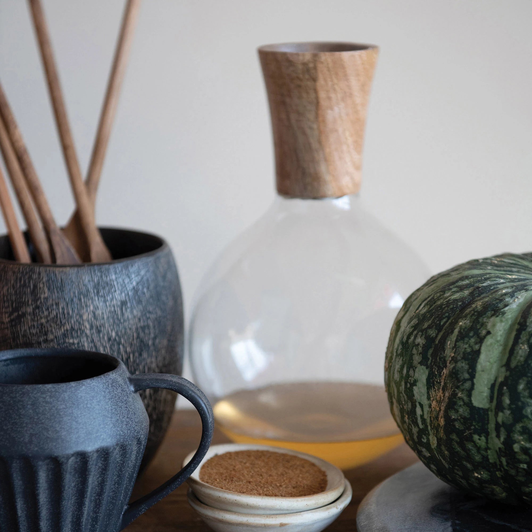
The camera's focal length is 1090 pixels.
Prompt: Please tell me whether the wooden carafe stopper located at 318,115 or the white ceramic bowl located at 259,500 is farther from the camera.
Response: wooden carafe stopper

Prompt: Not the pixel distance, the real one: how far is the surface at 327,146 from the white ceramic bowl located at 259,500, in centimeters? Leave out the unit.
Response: 22.1

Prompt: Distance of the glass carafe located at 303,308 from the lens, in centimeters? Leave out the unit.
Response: 68.3

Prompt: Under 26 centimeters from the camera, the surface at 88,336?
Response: No.

